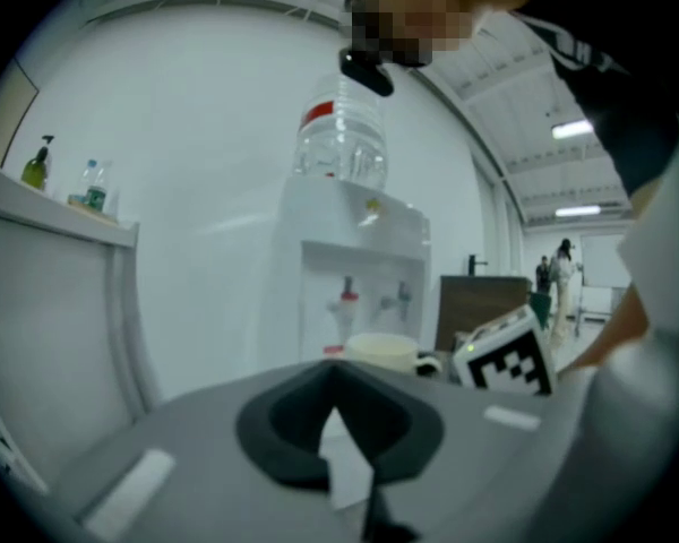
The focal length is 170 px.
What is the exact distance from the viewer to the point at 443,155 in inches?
43.02

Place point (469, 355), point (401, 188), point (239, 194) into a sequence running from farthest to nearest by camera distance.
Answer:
point (401, 188) → point (239, 194) → point (469, 355)

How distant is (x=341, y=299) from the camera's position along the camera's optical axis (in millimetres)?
226

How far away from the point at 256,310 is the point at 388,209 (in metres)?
0.47

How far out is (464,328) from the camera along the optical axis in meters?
0.85

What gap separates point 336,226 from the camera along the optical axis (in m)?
0.23

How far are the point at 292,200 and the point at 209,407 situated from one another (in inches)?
8.69

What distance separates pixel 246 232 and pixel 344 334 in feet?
1.44

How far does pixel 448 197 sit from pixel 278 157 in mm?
1163

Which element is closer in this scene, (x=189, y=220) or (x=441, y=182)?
(x=189, y=220)

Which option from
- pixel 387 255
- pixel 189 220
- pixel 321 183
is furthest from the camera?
pixel 189 220

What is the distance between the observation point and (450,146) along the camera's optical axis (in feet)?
3.89

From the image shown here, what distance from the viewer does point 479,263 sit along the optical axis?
115.2 centimetres

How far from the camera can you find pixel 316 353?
248mm

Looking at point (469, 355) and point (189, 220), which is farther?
point (189, 220)

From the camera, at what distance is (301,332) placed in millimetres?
233

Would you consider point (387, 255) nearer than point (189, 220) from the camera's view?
Yes

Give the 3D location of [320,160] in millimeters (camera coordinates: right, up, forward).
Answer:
(-38, 237, 325)

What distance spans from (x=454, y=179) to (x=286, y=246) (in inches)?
61.41

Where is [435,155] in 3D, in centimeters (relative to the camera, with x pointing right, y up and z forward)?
(70.4, 85.0, 102.9)

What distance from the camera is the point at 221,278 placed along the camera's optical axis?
17.87 inches

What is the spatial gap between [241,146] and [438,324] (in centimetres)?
136.2

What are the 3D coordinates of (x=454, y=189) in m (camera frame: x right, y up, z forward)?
(0.908, 0.649, 1.142)
